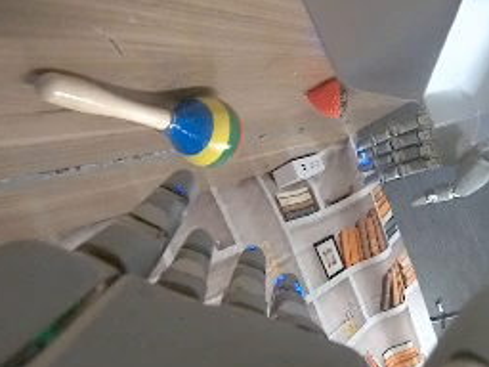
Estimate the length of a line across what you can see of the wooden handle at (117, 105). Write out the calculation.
Physical size ≈ 9.5 cm
Edges: (35, 82), (171, 121)
Apparent size = √((171 − 35)² + (121 − 82)²) = 141 px
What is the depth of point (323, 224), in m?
1.116
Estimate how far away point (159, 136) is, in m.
0.419
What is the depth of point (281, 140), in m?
0.735
